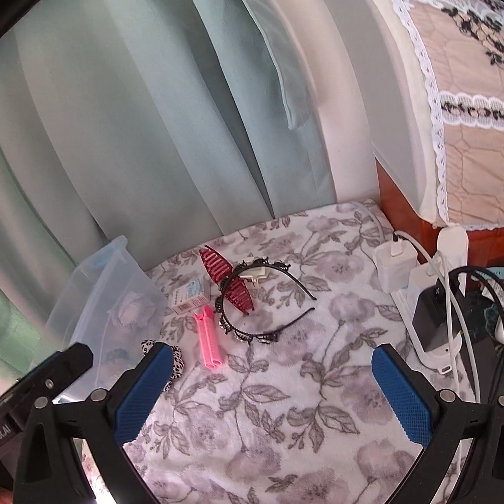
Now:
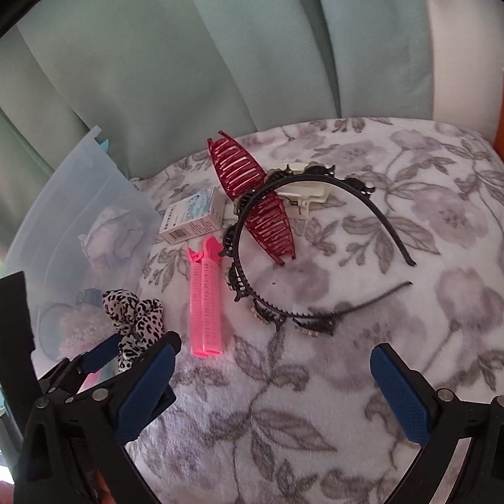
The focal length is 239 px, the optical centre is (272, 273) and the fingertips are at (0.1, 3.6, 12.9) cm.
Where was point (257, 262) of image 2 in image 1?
[234, 314]
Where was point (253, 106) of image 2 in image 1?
[219, 219]
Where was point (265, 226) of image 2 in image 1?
[236, 295]
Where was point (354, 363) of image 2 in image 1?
[290, 351]
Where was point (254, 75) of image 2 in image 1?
[218, 200]
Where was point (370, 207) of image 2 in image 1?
[290, 276]
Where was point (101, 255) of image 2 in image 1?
[130, 323]
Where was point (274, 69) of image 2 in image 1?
[229, 196]
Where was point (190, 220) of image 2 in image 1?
[191, 297]
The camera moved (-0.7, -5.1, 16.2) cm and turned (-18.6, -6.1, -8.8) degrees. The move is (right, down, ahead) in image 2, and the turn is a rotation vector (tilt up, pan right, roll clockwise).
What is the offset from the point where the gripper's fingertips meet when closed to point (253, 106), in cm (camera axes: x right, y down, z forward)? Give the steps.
In image 1: (219, 219)
Lens distortion: too large to triangulate
Depth ≈ 24.2 cm
Right of the camera ≈ -2.3 cm
Down from the camera ≈ -20.7 cm
From the fingertips = (right, down, depth) − fingertips = (-2.3, -20.7, 24.2) − (0.1, 3.6, 12.9) = (-2.4, -24.3, 11.3) cm
Would closing now pinch that exact spot? no
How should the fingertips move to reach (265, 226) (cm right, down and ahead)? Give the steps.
In image 1: (236, 295)
Lens distortion: small
Corrected for the turn = (236, 295) rotated by (18.6, 6.1, 8.8) degrees = (264, 213)
Disparity in y = 213 − 226 = -13 px
Pixels from centre = 213 − 273 = -60 px
Depth = (focal length × move down − pixels from centre × move ahead) / disparity = (239 × (-5.1) − (-60) × 16.2) / (-13) = (-1218.9 − (-972)) / (-13) = -246.9 / (-13) = 19.0 cm
Right of the camera = (x − centre x) × depth / focal length = (265 − 272) × 19.0 / 239 = -0.6 cm
Down from the camera = (y − centre y) × depth / focal length = (226 − 273) × 19.0 / 239 = -3.7 cm
From the fingertips = (right, down, depth) − fingertips = (-0.6, -3.7, 19.0) − (0.1, 3.6, 12.9) = (-0.7, -7.3, 6.1) cm
Would closing now pinch that exact spot? no
